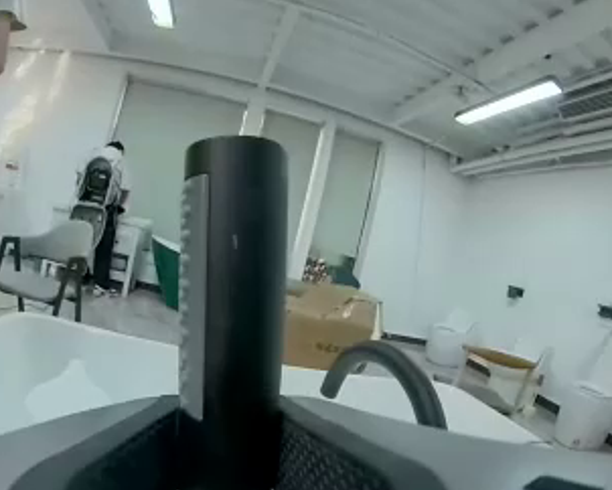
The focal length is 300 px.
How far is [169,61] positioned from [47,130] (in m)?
1.718

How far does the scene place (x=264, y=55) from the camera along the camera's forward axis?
10.232 ft

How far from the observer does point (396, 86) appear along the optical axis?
3.363 m

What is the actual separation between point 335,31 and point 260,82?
1.127 meters

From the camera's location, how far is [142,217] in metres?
3.280

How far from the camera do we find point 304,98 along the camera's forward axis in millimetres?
3785

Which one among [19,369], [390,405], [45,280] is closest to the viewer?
[19,369]

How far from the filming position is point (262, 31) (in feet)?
8.814

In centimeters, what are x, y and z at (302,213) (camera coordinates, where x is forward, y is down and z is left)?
(401.8, -40.6, 3.2)

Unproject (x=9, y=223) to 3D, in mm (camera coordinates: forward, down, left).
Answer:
(2437, -255, 3305)

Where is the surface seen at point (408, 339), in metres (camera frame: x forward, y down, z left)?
(4.409, 1.331, -1.496)

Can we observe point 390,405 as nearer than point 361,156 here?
Yes

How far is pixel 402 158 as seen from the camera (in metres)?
4.269

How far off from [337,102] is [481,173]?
236.6cm

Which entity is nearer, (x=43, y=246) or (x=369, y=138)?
(x=43, y=246)

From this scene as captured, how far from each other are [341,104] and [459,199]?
2.296m

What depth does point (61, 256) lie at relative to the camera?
133.6 centimetres

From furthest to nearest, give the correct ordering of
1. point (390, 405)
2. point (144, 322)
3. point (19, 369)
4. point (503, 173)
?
point (503, 173) > point (144, 322) > point (390, 405) > point (19, 369)

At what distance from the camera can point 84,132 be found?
2870 mm

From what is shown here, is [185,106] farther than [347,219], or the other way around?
[347,219]

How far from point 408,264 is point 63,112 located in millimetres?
4908

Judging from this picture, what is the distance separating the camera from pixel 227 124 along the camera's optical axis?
11.839ft

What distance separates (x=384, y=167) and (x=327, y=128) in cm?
91.5
